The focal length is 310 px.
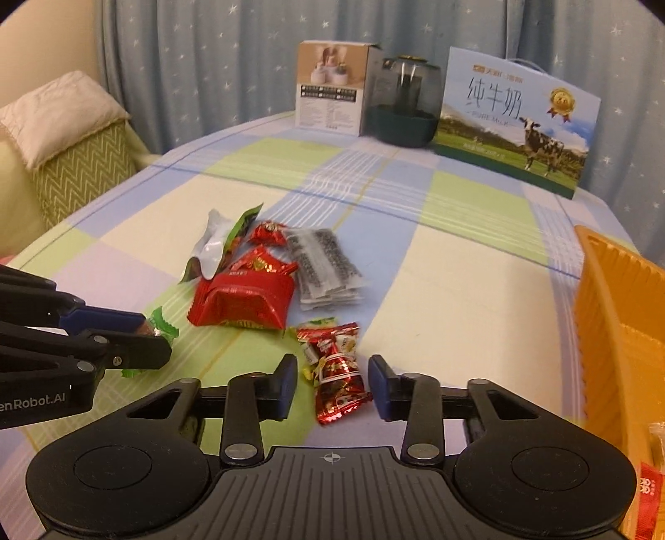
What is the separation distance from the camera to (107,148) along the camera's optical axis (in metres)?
0.79

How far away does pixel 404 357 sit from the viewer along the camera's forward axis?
18.7cm

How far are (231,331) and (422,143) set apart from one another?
475mm

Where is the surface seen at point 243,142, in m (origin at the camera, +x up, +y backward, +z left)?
(0.251, -0.484, 0.153)

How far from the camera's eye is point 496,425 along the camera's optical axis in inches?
2.42

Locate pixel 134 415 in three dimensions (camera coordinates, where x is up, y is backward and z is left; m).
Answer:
(-0.034, -0.065, 0.052)

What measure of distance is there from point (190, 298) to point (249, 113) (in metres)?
0.85

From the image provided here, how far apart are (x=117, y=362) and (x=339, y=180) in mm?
323

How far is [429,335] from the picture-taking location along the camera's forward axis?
7.92 inches

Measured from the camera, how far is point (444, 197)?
1.164 ft

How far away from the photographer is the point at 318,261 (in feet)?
0.72

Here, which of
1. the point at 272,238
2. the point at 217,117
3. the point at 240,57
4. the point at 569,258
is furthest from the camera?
the point at 217,117

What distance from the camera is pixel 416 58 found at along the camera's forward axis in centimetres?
42.1

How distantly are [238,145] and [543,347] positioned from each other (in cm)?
51.2

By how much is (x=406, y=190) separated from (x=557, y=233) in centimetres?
21.1

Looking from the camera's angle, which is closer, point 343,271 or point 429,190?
point 343,271

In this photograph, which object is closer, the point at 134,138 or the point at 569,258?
the point at 569,258

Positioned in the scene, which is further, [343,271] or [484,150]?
[484,150]

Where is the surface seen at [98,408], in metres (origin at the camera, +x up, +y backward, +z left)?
(-0.075, -0.141, 0.144)

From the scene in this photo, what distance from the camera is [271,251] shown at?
252mm

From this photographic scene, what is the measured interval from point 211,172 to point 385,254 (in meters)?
0.28

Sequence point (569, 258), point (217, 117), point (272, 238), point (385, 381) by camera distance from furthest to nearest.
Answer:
point (217, 117)
point (569, 258)
point (272, 238)
point (385, 381)

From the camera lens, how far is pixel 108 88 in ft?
2.91
